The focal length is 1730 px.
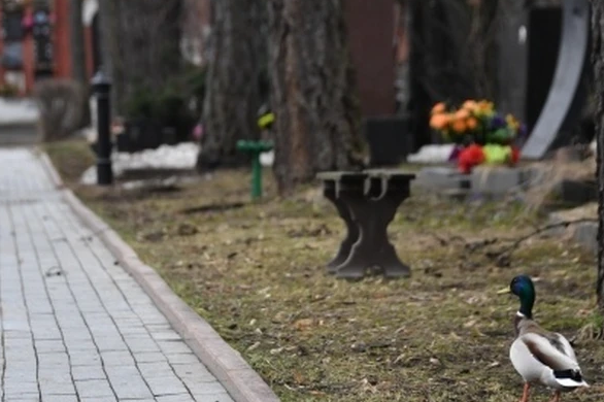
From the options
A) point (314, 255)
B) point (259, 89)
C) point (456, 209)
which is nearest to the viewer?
point (314, 255)

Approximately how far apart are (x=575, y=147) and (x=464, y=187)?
1139 millimetres

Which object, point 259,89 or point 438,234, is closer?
point 438,234

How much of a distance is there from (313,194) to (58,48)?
46285mm

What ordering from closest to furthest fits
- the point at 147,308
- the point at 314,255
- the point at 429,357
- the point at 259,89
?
the point at 429,357, the point at 147,308, the point at 314,255, the point at 259,89

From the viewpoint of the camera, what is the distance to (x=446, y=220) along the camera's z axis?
14896 millimetres

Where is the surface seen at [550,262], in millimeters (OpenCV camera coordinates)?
(1687, 417, 11797)

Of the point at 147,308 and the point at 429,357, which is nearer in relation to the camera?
the point at 429,357

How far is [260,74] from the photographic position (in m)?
25.4

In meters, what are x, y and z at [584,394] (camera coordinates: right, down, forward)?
(1.20, 0.82, 7.35)

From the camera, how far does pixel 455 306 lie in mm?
9911

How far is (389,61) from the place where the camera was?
2174 centimetres

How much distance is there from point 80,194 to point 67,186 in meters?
1.38

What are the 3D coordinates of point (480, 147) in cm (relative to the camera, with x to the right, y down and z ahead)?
(169, -50, 1646)

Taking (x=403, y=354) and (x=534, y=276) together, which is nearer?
(x=403, y=354)

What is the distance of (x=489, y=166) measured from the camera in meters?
16.2

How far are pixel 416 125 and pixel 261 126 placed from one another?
19.2 feet

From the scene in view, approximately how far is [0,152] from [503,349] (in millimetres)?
25242

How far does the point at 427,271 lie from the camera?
38.1ft

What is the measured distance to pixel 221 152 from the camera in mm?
23105

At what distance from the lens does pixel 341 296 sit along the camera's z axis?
1053 centimetres

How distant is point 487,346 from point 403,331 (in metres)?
0.67

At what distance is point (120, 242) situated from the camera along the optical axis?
14.0 metres
